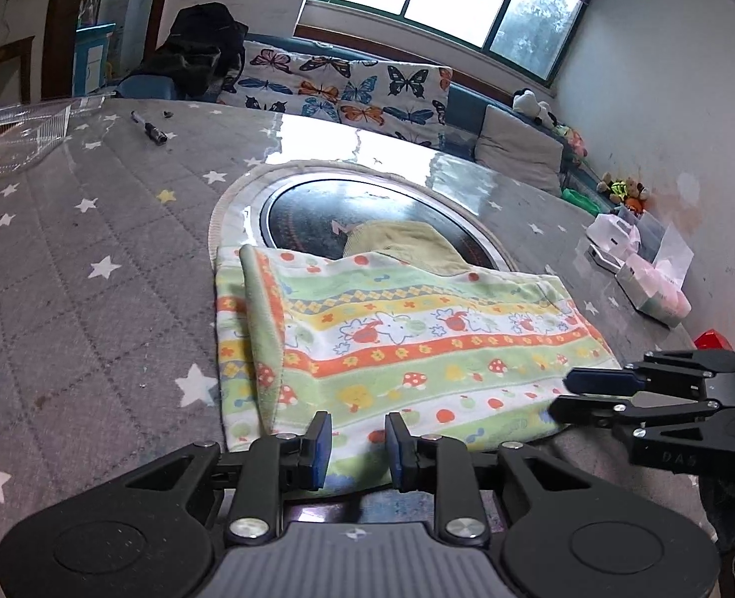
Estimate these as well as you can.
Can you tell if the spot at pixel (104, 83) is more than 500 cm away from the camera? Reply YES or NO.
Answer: NO
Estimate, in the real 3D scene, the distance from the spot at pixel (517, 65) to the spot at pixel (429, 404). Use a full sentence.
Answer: The distance of the spot at pixel (517, 65) from the spot at pixel (429, 404) is about 328.2 cm.
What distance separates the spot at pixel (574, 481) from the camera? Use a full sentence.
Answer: Seen from the camera, the spot at pixel (574, 481) lies at a depth of 7.0 cm.
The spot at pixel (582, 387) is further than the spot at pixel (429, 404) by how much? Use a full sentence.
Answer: The depth of the spot at pixel (582, 387) exceeds that of the spot at pixel (429, 404) by 4.4 cm.
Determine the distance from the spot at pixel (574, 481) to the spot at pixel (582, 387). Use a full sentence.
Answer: Between the spot at pixel (574, 481) and the spot at pixel (582, 387), the distance is 19.2 cm.
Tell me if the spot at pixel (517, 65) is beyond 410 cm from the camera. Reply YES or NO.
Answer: NO
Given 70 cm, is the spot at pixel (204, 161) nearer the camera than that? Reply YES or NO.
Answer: YES
